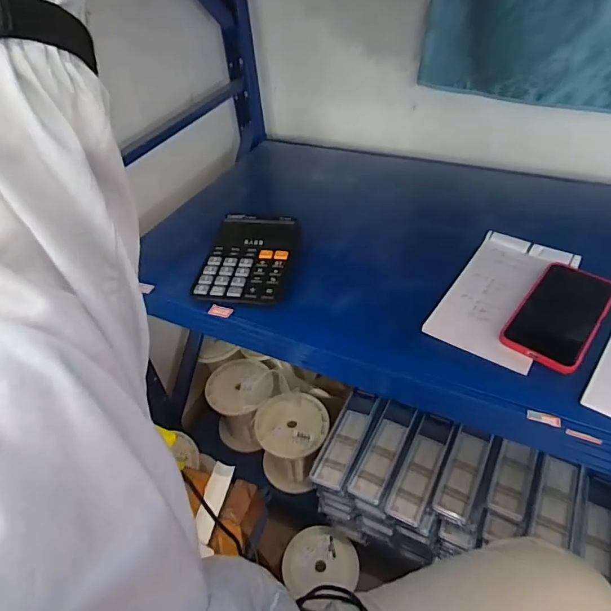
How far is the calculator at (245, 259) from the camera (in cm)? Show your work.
Edges: (191, 294), (296, 220)
Real size ≈ 17.0 cm
Apparent size = √((296 − 191)² + (294 − 220)²) = 128 px
Focal length ≈ 450 px
Depth = focal length × real size ÷ apparent size = 450 × 17.0 ÷ 128 = 59.8 cm
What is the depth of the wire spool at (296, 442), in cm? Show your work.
Edges: (291, 391), (292, 494)
Real size ≈ 20.0 cm
Apparent size = √((292 − 291)² + (494 − 391)²) = 103 px
Depth = focal length × real size ÷ apparent size = 450 × 20.0 ÷ 103 = 87.4 cm
